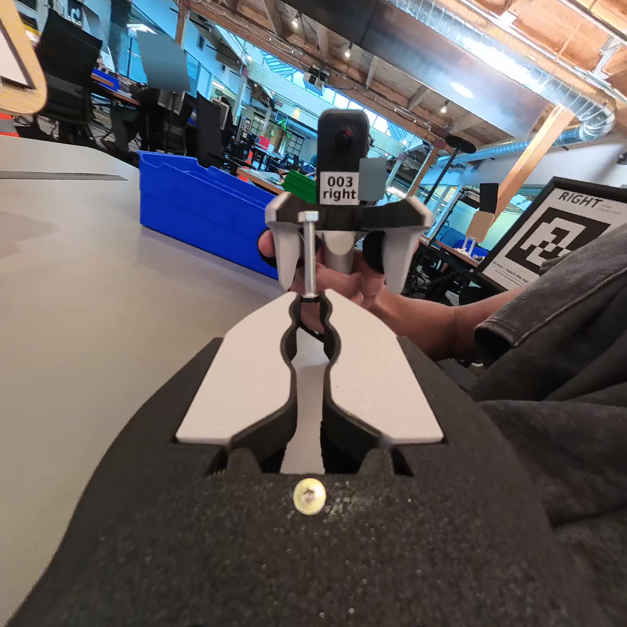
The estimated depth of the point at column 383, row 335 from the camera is 0.096 metres.
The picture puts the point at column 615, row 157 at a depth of 3.621 metres.
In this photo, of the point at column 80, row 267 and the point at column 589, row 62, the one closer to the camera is the point at column 80, row 267.
